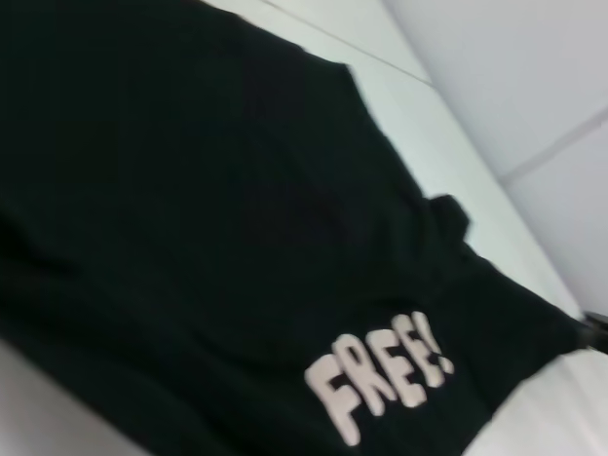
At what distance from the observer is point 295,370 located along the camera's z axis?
1.017ft

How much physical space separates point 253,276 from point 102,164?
0.10 meters

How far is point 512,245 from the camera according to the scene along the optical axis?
784mm

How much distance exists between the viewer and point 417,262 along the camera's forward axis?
49.1 cm

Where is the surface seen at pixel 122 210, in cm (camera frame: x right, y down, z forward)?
(-8.6, -0.8, 28.1)

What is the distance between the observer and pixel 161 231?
29.3 centimetres

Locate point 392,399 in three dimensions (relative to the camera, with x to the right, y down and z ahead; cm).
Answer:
(5.3, 10.5, 36.2)

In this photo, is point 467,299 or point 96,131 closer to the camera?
point 96,131

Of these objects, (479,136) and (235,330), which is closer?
(235,330)

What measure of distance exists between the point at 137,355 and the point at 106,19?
223mm

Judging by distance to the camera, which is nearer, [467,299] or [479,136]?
[467,299]

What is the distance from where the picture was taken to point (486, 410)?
0.45 meters

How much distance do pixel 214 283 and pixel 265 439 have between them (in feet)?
0.27

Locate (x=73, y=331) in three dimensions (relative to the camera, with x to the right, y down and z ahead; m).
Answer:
(-0.085, 0.039, 0.221)

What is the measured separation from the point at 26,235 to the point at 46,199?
0.03 m

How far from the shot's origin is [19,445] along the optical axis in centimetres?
19.3

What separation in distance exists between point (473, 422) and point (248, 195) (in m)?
0.23

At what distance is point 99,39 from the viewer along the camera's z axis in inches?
13.48

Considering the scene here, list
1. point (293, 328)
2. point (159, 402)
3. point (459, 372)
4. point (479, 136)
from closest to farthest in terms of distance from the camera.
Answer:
1. point (159, 402)
2. point (293, 328)
3. point (459, 372)
4. point (479, 136)

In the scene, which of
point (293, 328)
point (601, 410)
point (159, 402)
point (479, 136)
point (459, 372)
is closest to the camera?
point (159, 402)

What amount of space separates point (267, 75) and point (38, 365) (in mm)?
327

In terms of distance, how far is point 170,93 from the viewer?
36.7cm

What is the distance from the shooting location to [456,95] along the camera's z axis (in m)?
0.98
